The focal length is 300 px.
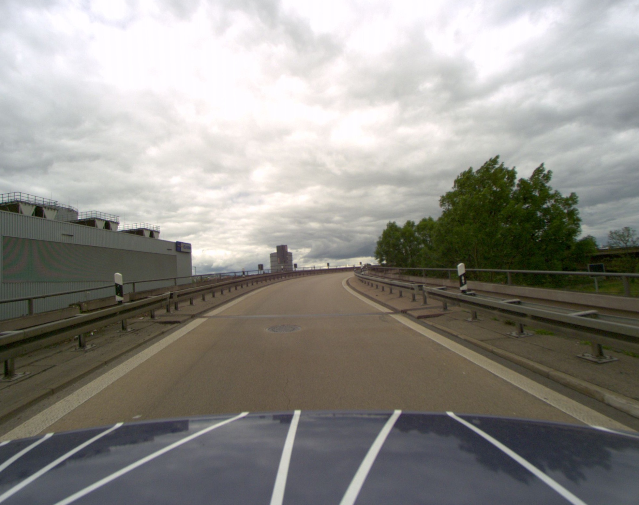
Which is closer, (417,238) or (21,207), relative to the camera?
(417,238)

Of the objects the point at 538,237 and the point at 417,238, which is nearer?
the point at 538,237

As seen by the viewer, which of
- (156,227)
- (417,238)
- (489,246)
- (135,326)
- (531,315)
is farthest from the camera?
(156,227)

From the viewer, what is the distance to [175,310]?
9.06 meters

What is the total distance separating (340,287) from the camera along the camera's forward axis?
20.8 m

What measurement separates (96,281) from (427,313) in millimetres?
46421

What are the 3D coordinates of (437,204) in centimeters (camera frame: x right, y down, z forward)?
(574, -232, 1516)

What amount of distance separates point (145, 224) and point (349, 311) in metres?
53.7

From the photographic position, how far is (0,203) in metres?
32.6

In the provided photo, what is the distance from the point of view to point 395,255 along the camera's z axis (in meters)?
29.1

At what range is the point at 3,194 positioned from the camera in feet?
106

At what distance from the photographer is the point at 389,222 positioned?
102ft

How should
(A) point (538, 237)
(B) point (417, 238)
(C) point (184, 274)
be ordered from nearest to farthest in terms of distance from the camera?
(A) point (538, 237)
(B) point (417, 238)
(C) point (184, 274)

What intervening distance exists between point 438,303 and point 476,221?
7457mm

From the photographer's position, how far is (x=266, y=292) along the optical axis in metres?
16.7

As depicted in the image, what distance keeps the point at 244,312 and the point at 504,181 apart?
1202cm

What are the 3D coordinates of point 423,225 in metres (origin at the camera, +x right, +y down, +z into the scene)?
(9.96, -2.56, 29.59)

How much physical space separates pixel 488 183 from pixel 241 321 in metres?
11.3

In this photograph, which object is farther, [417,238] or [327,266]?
[327,266]

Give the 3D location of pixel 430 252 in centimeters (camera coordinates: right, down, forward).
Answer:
(1018, 2, 2828)

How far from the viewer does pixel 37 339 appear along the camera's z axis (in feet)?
13.8

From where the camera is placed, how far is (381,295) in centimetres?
1392

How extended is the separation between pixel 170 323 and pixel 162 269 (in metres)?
52.7
